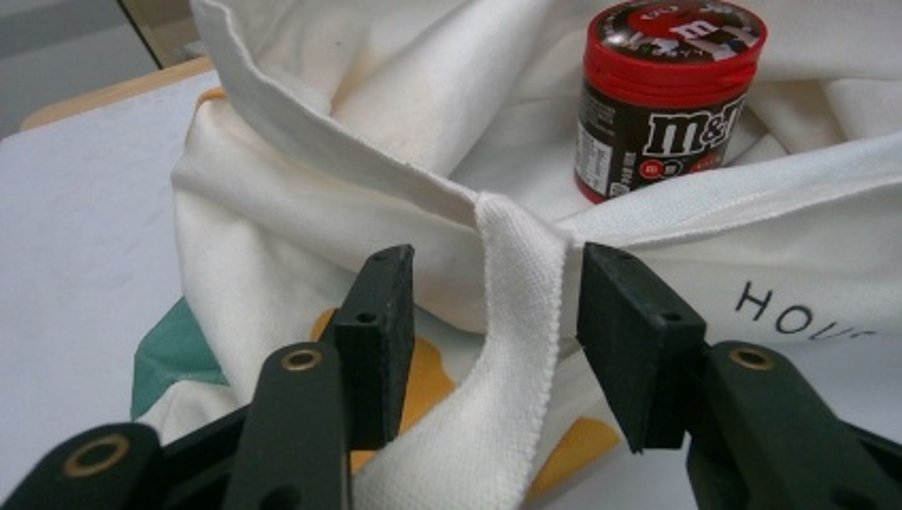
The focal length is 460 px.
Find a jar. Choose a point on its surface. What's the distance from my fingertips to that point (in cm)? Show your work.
Where the fingertips would meet: at (490, 285), depth ≈ 11.4 cm
Jar: at (666, 96), depth ≈ 16.6 cm
Forward = object depth - fingertip depth = 16.6 - 11.4 = 5.2 cm
Right of the fingertips ≈ 6.8 cm
Down from the fingertips ≈ -6.5 cm
Total distance = sqrt(forward^2 + right^2 + down^2) = sqrt(5.2^2 + 6.8^2 + (-6.5)^2) = 10.7 cm
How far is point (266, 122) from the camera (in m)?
0.147
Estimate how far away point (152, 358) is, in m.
0.177
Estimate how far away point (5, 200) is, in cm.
28.5
